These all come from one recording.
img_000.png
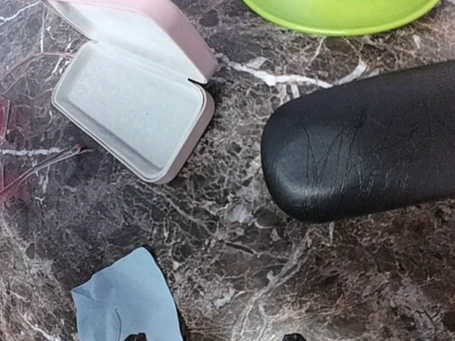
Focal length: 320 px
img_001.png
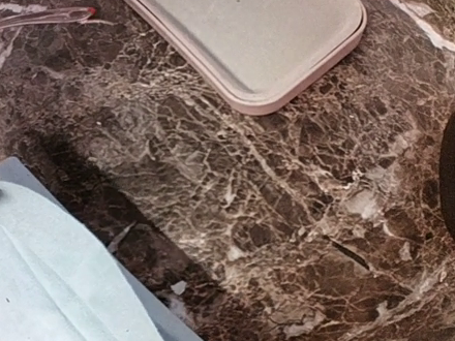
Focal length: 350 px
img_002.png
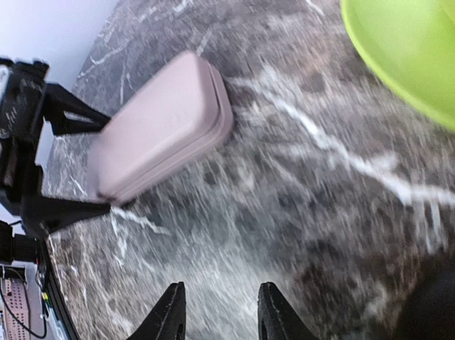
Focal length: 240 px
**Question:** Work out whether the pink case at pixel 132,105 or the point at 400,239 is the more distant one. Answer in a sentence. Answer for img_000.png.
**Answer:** The pink case at pixel 132,105 is deeper.

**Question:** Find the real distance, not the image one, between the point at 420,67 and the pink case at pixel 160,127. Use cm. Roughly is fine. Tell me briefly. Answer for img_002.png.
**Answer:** Best guess: 15 cm.

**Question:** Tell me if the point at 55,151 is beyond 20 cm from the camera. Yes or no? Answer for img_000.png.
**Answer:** Yes

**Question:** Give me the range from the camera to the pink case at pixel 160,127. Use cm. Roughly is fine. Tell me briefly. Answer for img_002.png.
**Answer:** Roughly 15 cm.

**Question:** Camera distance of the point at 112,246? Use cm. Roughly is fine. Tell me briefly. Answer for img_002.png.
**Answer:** Estimated at 22 cm.

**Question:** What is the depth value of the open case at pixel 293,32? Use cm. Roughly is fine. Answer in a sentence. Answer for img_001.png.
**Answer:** I'd say 14 cm.

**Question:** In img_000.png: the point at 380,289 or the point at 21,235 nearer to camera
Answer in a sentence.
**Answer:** Pretty sure it's the point at 380,289.

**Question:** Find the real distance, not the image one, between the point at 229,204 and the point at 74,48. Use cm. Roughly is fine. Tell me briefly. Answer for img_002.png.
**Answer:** Looks like 63 cm.

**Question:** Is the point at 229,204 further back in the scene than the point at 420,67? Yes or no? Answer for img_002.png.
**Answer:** Yes

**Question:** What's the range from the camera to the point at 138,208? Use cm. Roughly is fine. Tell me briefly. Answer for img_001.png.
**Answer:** 14 cm, roughly.

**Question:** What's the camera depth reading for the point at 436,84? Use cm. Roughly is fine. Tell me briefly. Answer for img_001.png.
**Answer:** Depth: 13 cm.

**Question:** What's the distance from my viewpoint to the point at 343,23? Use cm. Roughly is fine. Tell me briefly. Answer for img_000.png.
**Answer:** Roughly 17 cm.

